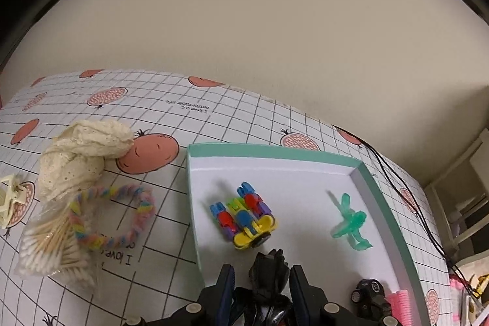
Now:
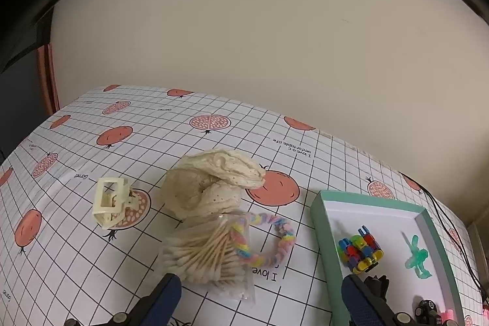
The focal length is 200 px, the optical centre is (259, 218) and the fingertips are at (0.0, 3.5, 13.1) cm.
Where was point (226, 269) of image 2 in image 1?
[68, 254]
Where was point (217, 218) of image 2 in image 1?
[64, 198]
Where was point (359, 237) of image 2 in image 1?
[236, 198]
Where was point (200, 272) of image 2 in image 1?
[44, 261]
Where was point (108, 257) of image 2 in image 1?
[5, 255]
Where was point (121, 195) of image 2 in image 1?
[10, 192]
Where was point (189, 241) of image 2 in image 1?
[38, 228]
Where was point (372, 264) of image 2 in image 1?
[256, 236]
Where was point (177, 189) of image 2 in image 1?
[46, 174]
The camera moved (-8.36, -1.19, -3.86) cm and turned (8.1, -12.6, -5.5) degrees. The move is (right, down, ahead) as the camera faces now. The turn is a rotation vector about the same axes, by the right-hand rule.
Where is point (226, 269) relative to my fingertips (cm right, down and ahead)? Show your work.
Match in image 1: (68, 254)
Lens distortion: too large to triangulate
Depth ~ 14.2 cm
Right of the camera = (x - centre x) * depth / focal length = (226 - 259) * 14.2 / 200 = -2.3 cm
Down from the camera = (y - centre y) * depth / focal length = (269 - 218) * 14.2 / 200 = 3.6 cm
From the fingertips = (right, down, depth) - fingertips = (-2.3, 3.6, 14.2) - (0.0, 3.5, 13.1) = (-2.3, 0.1, 1.1) cm
Between the fingers? maybe
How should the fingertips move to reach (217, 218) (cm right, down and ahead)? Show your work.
Match in image 1: (64, 198)
Lens distortion: too large to triangulate
Depth ~ 16.0 cm
Right of the camera = (x - centre x) * depth / focal length = (217 - 259) * 16.0 / 200 = -3.4 cm
Down from the camera = (y - centre y) * depth / focal length = (218 - 218) * 16.0 / 200 = 0.0 cm
From the fingertips = (right, down, depth) - fingertips = (-3.4, 0.0, 16.0) - (0.0, 3.5, 13.1) = (-3.4, -3.5, 2.9) cm
Between the fingers? no
